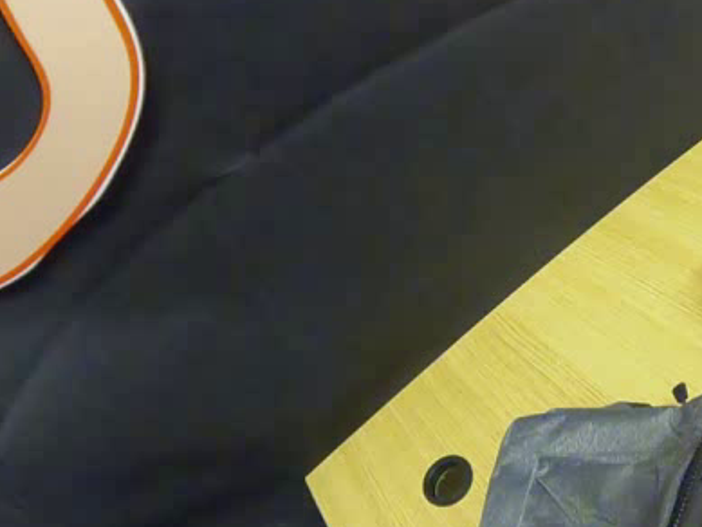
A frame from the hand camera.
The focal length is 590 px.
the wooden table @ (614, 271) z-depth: 0.542 meters
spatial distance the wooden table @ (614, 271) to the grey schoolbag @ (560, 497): 0.282 meters
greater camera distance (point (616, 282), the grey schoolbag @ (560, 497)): point (616, 282)
